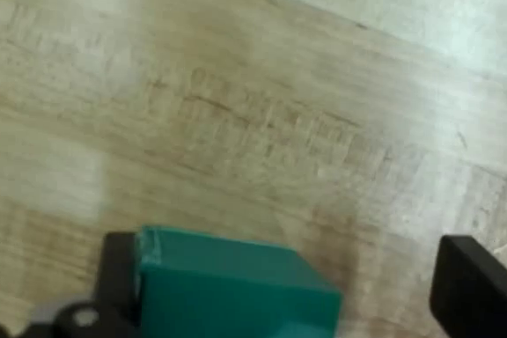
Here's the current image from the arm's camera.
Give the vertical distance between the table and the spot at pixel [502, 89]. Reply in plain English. It's 0.0 inches up.
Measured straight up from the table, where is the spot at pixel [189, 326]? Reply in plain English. It's 1.7 inches up.
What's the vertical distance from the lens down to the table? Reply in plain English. The camera is at 7.2 inches.
